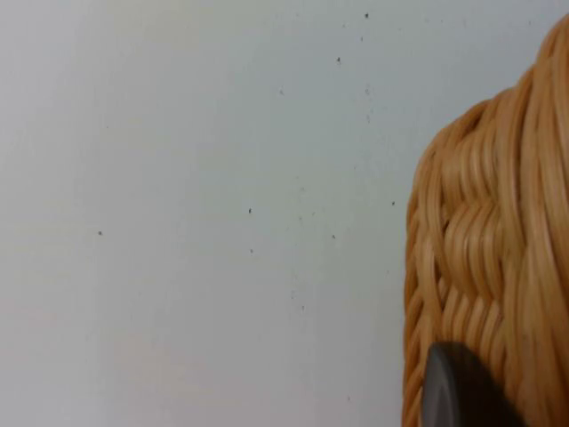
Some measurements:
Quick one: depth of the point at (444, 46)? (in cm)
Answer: 23.7 cm
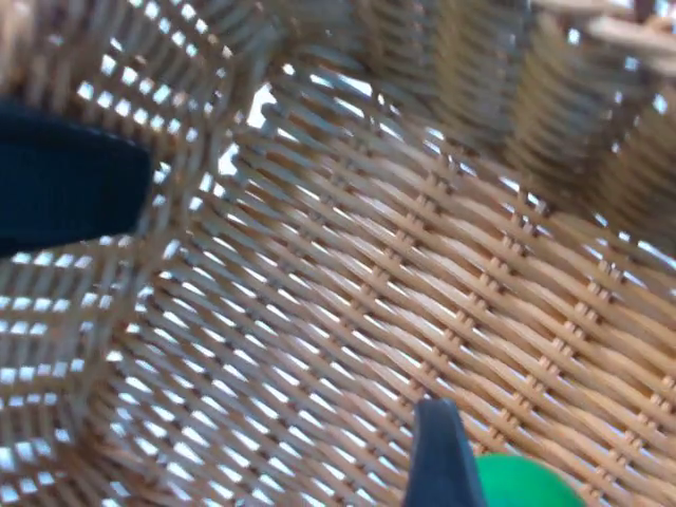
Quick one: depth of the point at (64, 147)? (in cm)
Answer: 14.7 cm
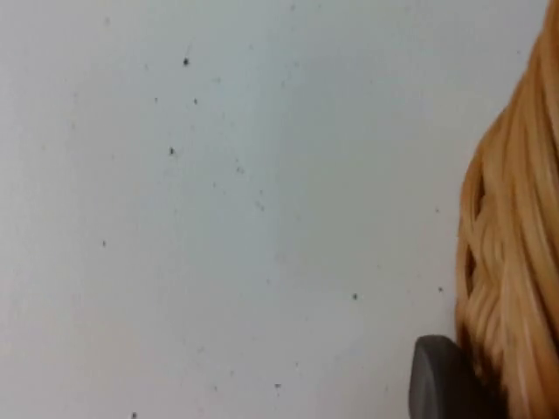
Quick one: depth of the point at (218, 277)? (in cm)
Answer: 13.1 cm
